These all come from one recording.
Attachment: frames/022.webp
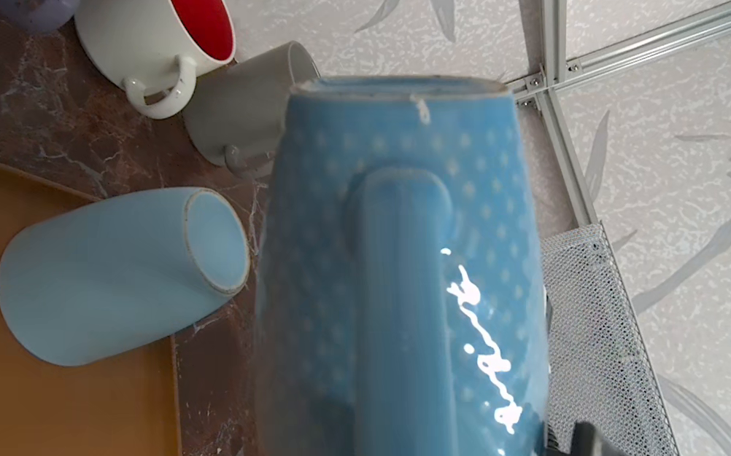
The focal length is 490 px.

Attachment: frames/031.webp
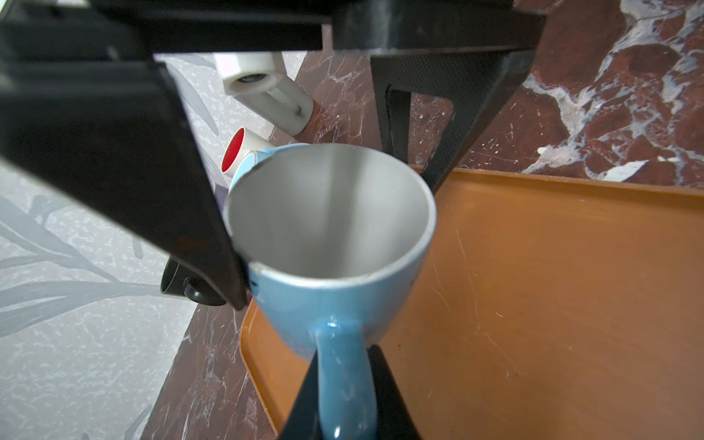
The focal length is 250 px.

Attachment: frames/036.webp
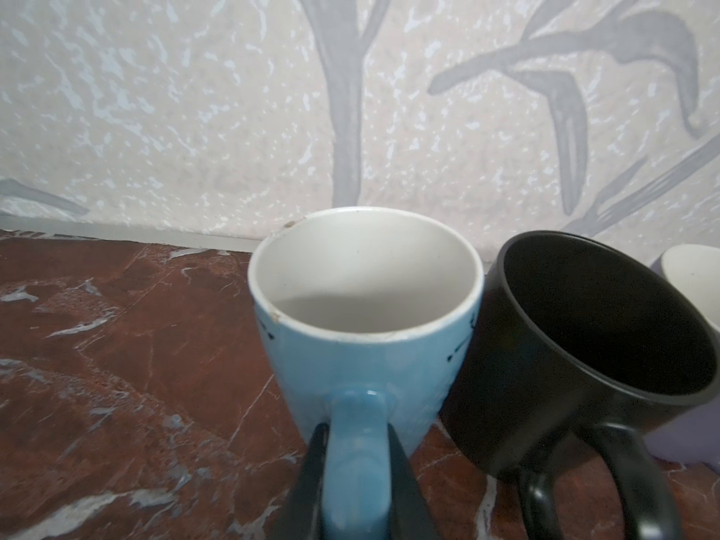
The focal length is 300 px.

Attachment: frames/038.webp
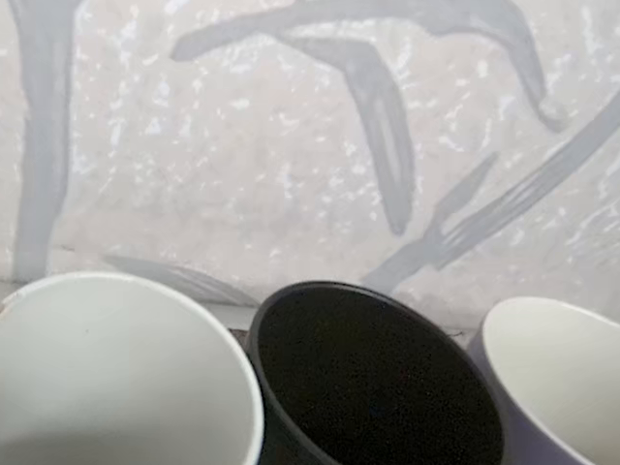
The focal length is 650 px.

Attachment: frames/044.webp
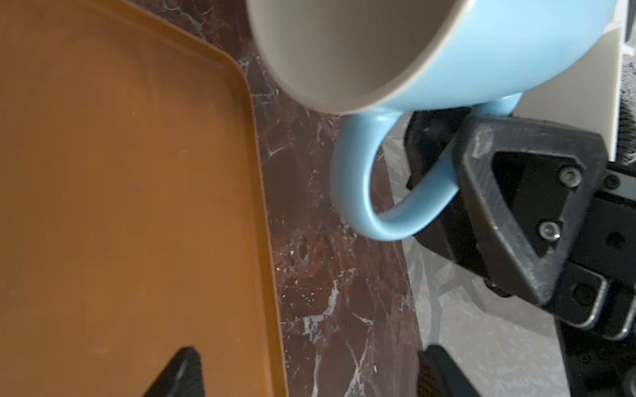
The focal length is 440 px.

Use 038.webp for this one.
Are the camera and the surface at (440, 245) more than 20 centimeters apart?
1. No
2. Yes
2
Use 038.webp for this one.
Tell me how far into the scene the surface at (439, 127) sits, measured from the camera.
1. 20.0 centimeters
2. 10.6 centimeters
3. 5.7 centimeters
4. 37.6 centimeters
4
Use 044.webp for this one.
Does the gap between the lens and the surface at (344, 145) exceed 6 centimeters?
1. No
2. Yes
2
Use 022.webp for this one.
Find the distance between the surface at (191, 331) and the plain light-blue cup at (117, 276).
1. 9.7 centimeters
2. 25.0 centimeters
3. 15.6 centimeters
3
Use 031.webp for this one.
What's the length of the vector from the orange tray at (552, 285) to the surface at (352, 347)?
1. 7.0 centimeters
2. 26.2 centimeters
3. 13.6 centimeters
3
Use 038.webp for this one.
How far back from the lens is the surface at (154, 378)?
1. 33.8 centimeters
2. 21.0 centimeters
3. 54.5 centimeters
2
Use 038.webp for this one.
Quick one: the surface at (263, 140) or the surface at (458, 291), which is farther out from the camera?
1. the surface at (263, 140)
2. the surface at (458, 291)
2
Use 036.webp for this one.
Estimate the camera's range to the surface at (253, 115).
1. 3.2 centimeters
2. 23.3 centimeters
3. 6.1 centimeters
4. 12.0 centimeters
2
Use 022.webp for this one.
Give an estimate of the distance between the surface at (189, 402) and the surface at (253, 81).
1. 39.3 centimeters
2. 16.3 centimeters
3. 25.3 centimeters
3
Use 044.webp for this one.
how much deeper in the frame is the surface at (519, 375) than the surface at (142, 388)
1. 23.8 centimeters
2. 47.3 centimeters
2
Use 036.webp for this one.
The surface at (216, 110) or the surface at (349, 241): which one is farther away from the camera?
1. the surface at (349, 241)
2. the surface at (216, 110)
2
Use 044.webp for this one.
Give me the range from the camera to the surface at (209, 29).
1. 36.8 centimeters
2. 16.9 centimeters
1
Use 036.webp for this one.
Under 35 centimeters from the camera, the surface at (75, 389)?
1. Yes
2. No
1
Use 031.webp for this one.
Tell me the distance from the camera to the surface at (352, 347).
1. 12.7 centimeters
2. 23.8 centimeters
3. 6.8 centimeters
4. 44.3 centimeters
3
